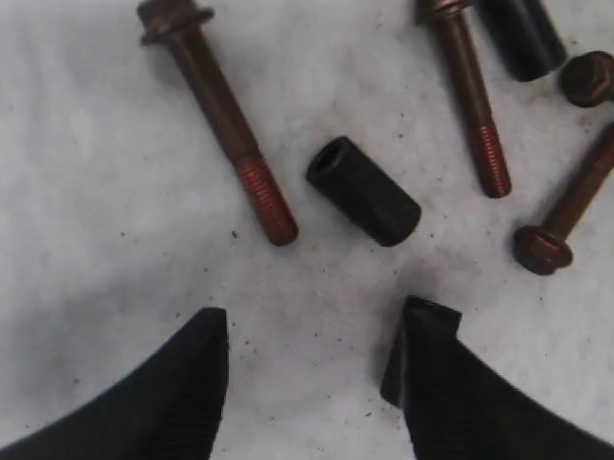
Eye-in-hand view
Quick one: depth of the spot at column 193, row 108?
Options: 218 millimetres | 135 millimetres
135 millimetres
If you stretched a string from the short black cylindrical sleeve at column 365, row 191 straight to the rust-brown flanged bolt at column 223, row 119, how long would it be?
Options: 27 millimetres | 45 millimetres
45 millimetres
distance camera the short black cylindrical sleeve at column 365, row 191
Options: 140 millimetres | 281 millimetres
140 millimetres
